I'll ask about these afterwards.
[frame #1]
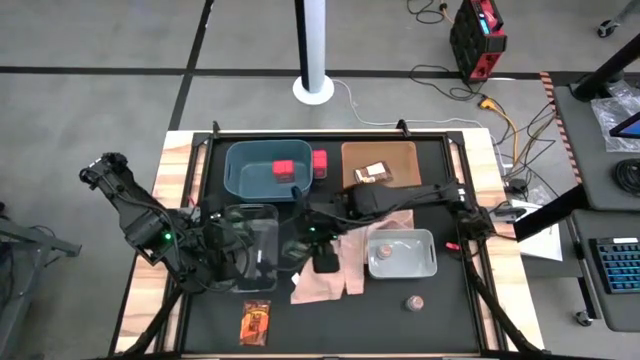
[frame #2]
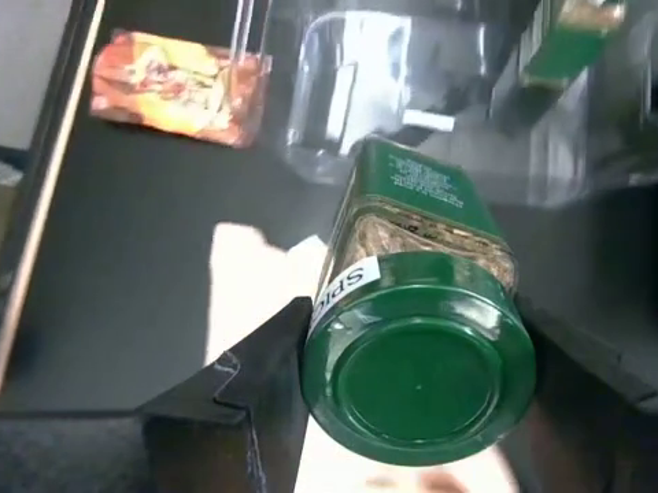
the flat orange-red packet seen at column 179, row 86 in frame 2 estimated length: 13 centimetres
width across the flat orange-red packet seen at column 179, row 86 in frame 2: 7 centimetres
